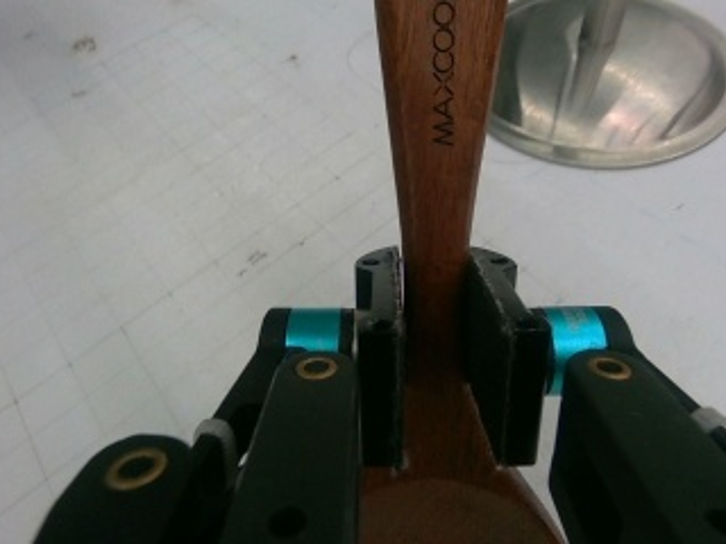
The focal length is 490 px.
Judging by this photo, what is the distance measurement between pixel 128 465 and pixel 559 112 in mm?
244

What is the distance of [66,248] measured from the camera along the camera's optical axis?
0.805ft

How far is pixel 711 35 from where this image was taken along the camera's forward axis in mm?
256

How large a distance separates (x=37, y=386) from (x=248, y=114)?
169 millimetres

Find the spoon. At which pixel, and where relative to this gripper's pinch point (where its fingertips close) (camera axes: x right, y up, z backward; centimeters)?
(434, 125), offset (-0.2, 2.8, 3.8)

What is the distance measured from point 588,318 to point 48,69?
38.3 cm

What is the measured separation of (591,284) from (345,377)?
0.520 ft

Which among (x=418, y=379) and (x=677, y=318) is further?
(x=677, y=318)

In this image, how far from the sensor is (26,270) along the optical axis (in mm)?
242

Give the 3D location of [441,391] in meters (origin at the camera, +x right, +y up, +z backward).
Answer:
(0.015, -0.023, -0.093)

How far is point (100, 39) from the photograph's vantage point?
34.5 cm

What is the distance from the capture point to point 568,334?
7.7 centimetres

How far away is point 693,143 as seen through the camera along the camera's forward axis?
8.64 inches

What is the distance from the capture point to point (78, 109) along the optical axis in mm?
305

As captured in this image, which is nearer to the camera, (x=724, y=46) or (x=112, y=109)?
(x=724, y=46)

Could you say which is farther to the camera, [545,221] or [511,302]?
[545,221]

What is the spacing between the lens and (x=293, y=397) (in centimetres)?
6.3

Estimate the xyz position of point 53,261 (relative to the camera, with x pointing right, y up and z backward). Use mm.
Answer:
(-149, 5, -242)
